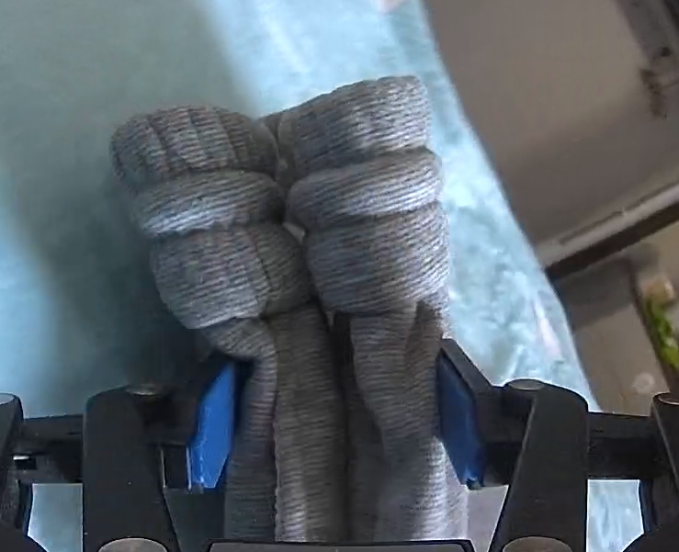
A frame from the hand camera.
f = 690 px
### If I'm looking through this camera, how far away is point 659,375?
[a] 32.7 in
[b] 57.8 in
b

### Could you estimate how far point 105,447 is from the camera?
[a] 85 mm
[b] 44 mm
a

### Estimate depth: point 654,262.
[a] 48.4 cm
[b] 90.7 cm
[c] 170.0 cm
c

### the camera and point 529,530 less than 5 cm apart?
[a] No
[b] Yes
a

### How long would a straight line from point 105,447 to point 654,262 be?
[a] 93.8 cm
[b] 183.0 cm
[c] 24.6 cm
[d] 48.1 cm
b

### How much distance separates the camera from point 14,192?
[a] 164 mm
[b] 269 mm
a

